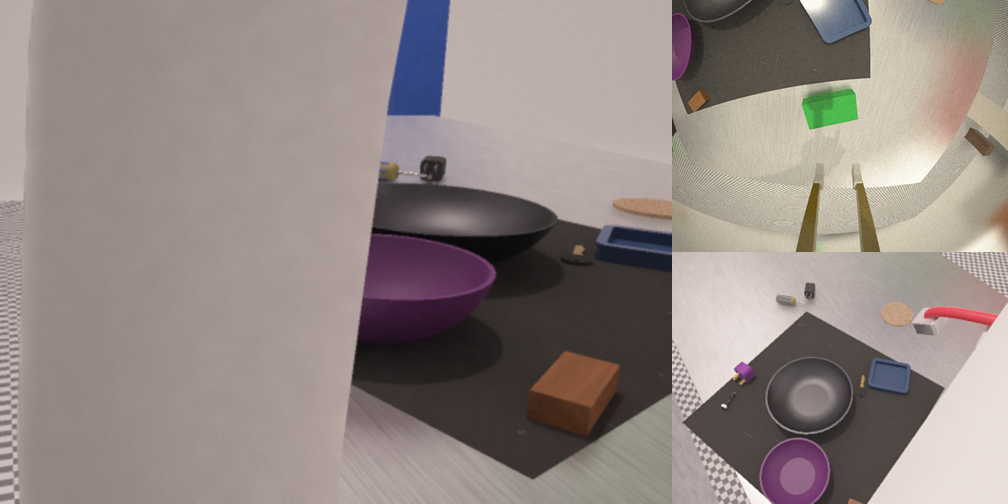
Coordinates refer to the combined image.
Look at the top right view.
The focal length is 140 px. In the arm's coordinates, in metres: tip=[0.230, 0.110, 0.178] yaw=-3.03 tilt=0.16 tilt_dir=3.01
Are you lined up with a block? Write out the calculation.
Block: at (830, 108)
Going straight down, the gripper lands at: (827, 111)
Error right in the image: about 0.006 m
Error up in the image: about 0.004 m
Image right, in the arm's axes = (cos(yaw), sin(yaw)) = (cos(-3.03), sin(-3.03)) = (-0.994, -0.111)
Image up, in the arm's axes = (-sin(yaw), cos(yaw)) = (0.111, -0.994)
Move = error right * image right + error up * image up = 0.006 * (-0.994, -0.111) + 0.004 * (0.111, -0.994) = (-0.006, -0.005) m
New position = tip + move = (0.230, 0.110) + (-0.006, -0.005) = (0.224, 0.105) m
Distance to move = sqrt((-0.006)^2 + (-0.005)^2) = 0.008 m
Lined up (within 0.02 m)? 0.008 < 0.02, so yes
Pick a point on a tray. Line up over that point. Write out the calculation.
Tray: at (837, 17)
Going straight down, the gripper lands at: (827, 111)
Error right in the image: about 0.019 m
Error up in the image: about 0.150 m
Image right, in the arm's axes = (cos(yaw), sin(yaw)) = (cos(-3.03), sin(-3.03)) = (-0.994, -0.111)
Image up, in the arm's axes = (-sin(yaw), cos(yaw)) = (0.111, -0.994)
Move = error right * image right + error up * image up = 0.019 * (-0.994, -0.111) + 0.150 * (0.111, -0.994) = (-0.002, -0.151) m
New position = tip + move = (0.230, 0.110) + (-0.002, -0.151) = (0.228, -0.041) m
Distance to move = sqrt((-0.002)^2 + (-0.151)^2) = 0.151 m
Lined up to begin with (within 0.02 m)? 0.151 >= 0.02, so no
